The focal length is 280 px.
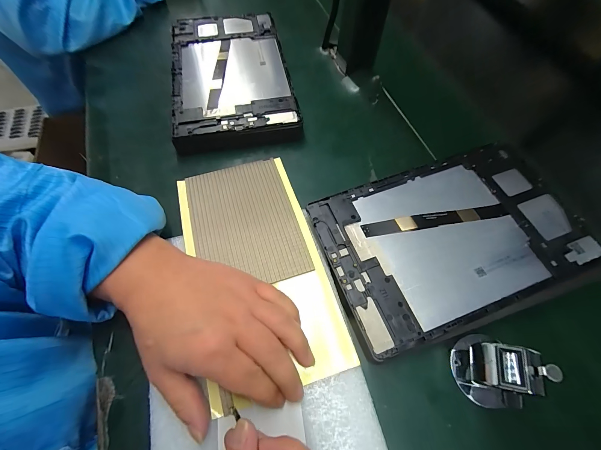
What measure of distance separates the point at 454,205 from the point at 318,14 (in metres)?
0.423

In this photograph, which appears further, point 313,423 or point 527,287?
point 527,287

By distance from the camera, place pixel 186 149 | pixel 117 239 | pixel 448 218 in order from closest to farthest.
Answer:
1. pixel 117 239
2. pixel 448 218
3. pixel 186 149

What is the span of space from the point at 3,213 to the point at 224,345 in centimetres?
18.4

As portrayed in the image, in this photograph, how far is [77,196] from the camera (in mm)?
211

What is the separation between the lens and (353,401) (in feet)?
0.711

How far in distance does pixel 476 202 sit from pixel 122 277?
318mm

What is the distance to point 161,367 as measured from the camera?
194mm

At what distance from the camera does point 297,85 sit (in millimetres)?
392

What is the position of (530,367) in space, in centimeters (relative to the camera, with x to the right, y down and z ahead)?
(15.7, 9.8, 19.3)

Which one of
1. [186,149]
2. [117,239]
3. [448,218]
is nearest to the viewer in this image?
[117,239]

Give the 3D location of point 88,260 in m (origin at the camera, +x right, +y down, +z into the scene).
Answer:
(-0.147, 0.025, 0.193)

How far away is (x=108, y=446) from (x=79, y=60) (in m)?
0.576

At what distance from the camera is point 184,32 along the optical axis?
1.305ft

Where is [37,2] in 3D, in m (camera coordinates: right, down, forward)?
(-0.329, -0.279, 0.349)

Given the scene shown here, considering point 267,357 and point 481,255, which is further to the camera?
point 481,255

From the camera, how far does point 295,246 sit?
0.271 meters

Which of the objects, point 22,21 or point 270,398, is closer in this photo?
point 270,398

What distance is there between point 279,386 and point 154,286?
0.383 ft

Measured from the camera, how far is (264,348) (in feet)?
0.653

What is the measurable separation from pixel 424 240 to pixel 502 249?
70 millimetres

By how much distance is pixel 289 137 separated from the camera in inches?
13.33

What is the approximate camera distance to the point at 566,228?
267 mm
